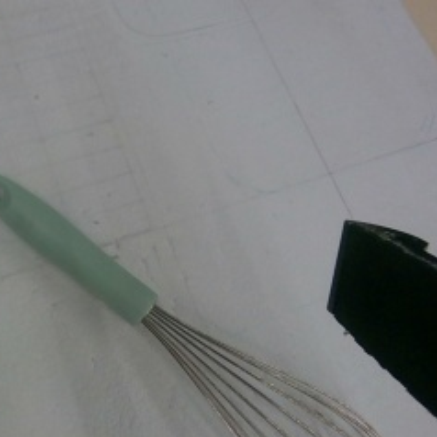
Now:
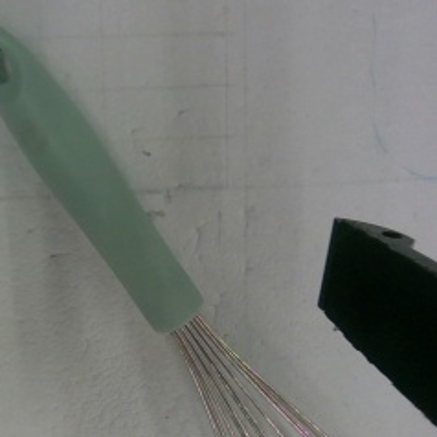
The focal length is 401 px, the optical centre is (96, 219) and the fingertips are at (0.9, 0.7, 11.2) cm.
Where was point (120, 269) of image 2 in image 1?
[98, 292]
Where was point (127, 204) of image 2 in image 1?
[91, 249]
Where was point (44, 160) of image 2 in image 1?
[34, 235]
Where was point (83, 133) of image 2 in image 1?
[53, 214]
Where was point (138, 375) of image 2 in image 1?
[137, 377]
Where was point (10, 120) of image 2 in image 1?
[7, 218]
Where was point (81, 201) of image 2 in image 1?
[62, 254]
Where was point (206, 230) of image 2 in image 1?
[149, 260]
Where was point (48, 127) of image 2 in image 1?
[32, 215]
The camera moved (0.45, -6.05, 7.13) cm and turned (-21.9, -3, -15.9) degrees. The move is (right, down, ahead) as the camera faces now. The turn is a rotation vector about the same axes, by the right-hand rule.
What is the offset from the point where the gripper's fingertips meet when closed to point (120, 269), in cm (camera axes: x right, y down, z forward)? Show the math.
Same point in image 1: (98, 292)
Lens distortion: small
Corrected for the turn = (98, 292) rotated by (21.9, 3, 15.9) degrees = (120, 139)
Shift in y = 139 − 269 = -130 px
Pixels from centre = 139 − 219 = -80 px
Depth = (focal length × move down − pixels from centre × move ahead) / shift = (401 × (-6.05) − (-80) × 7.13) / (-130) = (-2426.05 − (-570.4)) / (-130) = -1855.65 / (-130) = 14.3 cm
Right of the camera = (x − centre x) × depth / focal length = (120 − 96) × 14.3 / 401 = 0.9 cm
Down from the camera = (y − centre y) × depth / focal length = (269 − 219) × 14.3 / 401 = 1.8 cm
Offset = (right, down, depth) − fingertips = (0.9, 1.8, 14.3) − (0.9, 0.7, 11.2) = (0.0, 1.1, 3.1) cm
Is that point where the fingertips would close? no
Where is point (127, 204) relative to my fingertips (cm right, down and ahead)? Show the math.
Same point in image 1: (91, 249)
Lens distortion: small
Corrected for the turn = (91, 249) rotated by (21.9, 3, 15.9) degrees = (126, 94)
Shift in y = 94 − 204 = -110 px
Pixels from centre = 94 − 219 = -125 px
Depth = (focal length × move down − pixels from centre × move ahead) / shift = (401 × (-6.05) − (-125) × 7.13) / (-110) = (-2426.05 − (-891.25)) / (-110) = -1534.8 / (-110) = 14.0 cm
Right of the camera = (x − centre x) × depth / focal length = (127 − 96) × 14.0 / 401 = 1.1 cm
Down from the camera = (y − centre y) × depth / focal length = (204 − 219) × 14.0 / 401 = -0.5 cm
Offset = (right, down, depth) − fingertips = (1.1, -0.5, 14.0) − (0.9, 0.7, 11.2) = (0.2, -1.2, 2.8) cm
Is that point where the fingertips would close? no
